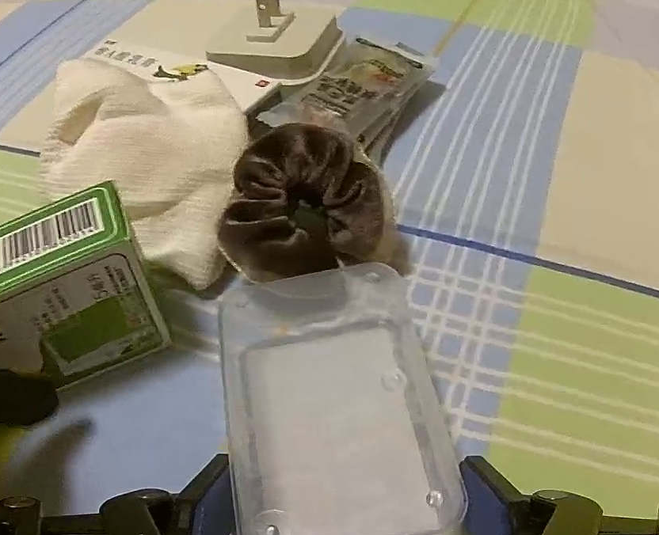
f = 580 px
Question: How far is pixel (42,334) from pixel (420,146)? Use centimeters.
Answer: about 17.1 cm

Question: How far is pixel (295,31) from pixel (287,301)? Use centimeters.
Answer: about 16.1 cm

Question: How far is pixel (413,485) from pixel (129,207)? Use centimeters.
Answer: about 13.9 cm

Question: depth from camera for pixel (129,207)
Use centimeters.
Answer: about 20.4 cm

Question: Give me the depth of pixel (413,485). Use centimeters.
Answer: about 12.3 cm

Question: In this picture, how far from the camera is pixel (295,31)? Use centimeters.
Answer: about 27.7 cm

